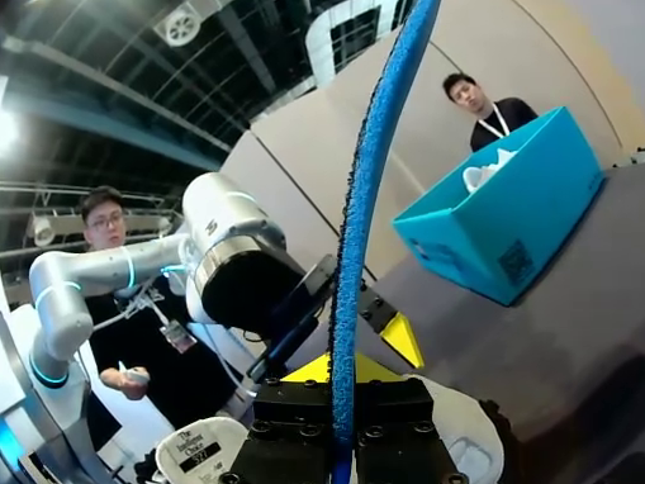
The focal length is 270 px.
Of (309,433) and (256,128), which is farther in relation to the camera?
(256,128)

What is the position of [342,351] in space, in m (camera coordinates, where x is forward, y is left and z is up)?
(0.069, -0.005, -0.030)

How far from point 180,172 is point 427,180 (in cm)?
576.0

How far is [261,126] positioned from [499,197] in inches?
65.92

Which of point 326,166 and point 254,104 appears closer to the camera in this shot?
point 326,166

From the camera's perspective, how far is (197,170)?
5.82m

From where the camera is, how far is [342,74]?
1660 millimetres

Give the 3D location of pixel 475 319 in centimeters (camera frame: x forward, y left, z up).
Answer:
(29.5, -19.8, -10.0)

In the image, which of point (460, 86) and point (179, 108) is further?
point (179, 108)

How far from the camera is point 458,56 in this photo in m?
1.35

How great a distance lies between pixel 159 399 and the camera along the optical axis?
27.51 inches

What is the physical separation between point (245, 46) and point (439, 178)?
4360mm

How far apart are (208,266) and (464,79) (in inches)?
66.69

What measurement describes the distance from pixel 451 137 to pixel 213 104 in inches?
189.67

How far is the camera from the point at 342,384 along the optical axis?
7.0 cm

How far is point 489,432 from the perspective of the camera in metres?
0.09

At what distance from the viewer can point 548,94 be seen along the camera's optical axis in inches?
44.59

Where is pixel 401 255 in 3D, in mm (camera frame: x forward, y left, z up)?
(1645, -498, -83)

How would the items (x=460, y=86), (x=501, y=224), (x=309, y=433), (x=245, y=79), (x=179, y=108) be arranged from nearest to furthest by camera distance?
(x=309, y=433), (x=501, y=224), (x=460, y=86), (x=179, y=108), (x=245, y=79)

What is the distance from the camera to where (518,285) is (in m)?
0.26

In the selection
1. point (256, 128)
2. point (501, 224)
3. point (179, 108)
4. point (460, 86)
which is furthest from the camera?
point (179, 108)

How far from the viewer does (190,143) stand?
199.97 inches

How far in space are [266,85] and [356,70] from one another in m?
4.33
